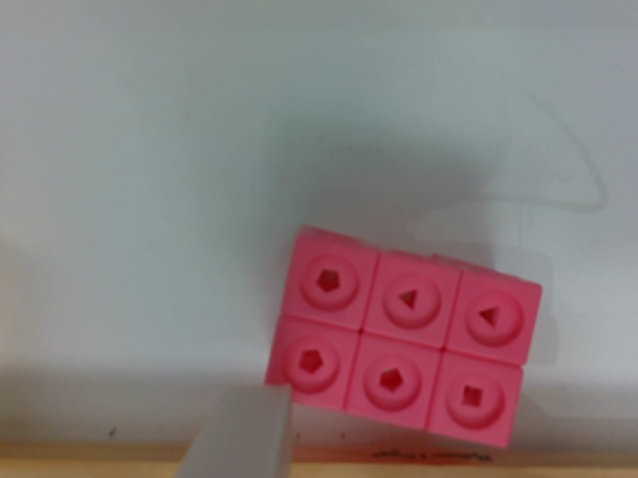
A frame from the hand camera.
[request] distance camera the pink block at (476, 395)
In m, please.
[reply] 0.163 metres
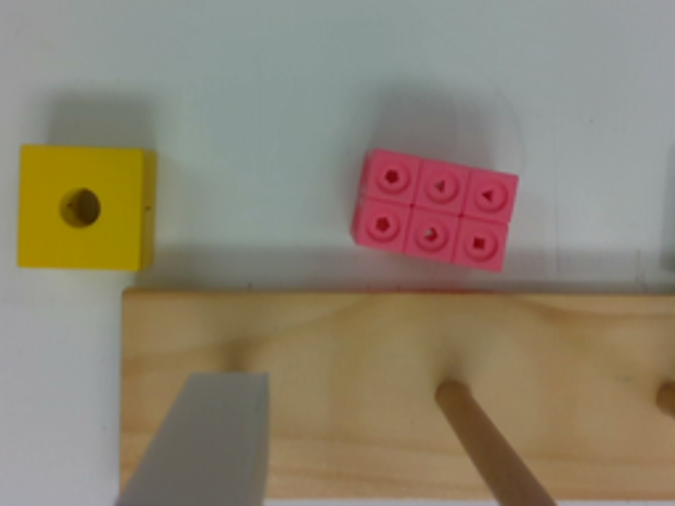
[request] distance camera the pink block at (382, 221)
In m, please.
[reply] 0.327 metres
